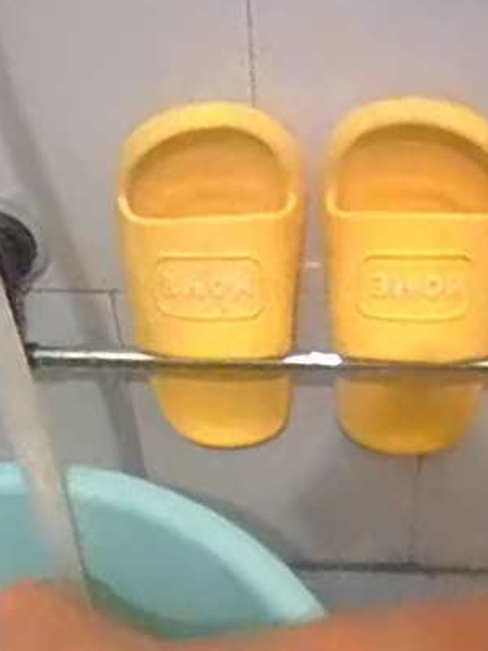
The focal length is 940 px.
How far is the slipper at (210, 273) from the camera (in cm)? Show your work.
Edges: (210, 100), (210, 448)
Physical size parallel to the image plane ≈ 19.9 cm
Size in the image = 448 − 100 = 348 px
Distance = focal length × physical size ÷ size in the image = 940 × 19.9 ÷ 348 = 53.8 cm
